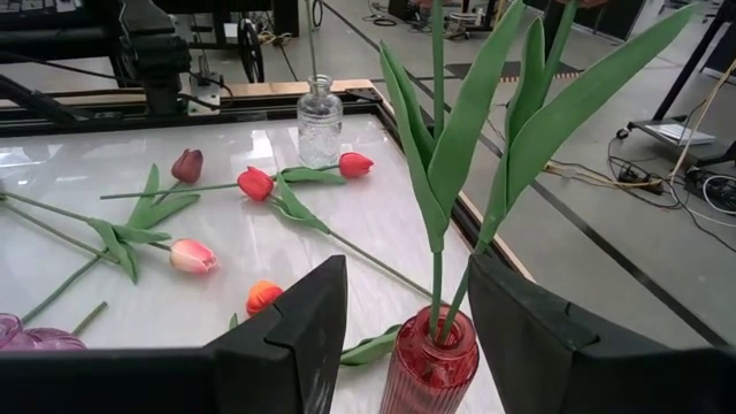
From the camera's view, which side of the red vase seen at <432, 368> should I push, left or right, to slide it away from the red tulip seen at <254, 182>? -> Left
If you widened the canvas to add room next to the pink tulip seen at <192, 258> on the side away from the red vase seen at <432, 368>, which edge would you extend, left or right? -> Left
Suppose the pink tulip seen at <192, 258> were placed in the red vase seen at <432, 368>'s spot. Would it appear smaller in the camera image than it does now? -> No
If the image is revealed gradually from the bottom up, which of the red tulip seen at <254, 182> or the red vase seen at <432, 368> appears last? -> The red tulip
